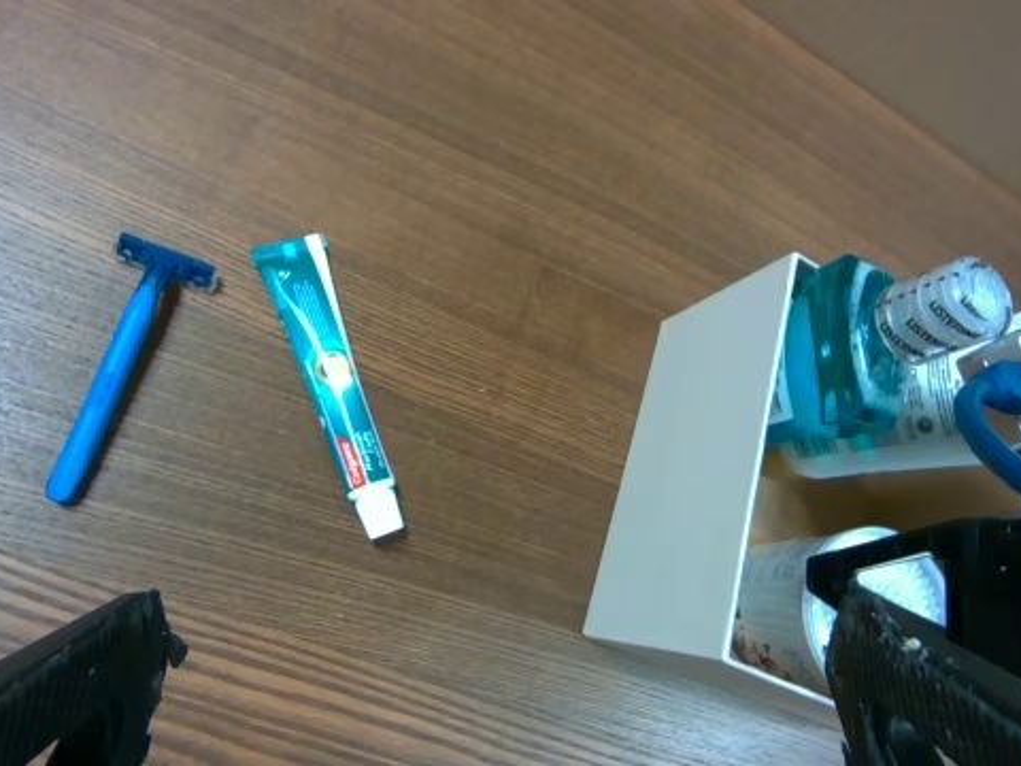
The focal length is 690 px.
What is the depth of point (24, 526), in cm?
26.1
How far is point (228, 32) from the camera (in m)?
0.343
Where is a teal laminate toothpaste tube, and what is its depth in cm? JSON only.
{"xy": [294, 258], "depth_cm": 31.8}
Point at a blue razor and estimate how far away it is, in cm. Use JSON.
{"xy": [171, 267], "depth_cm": 29.3}
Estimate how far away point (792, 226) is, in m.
0.473
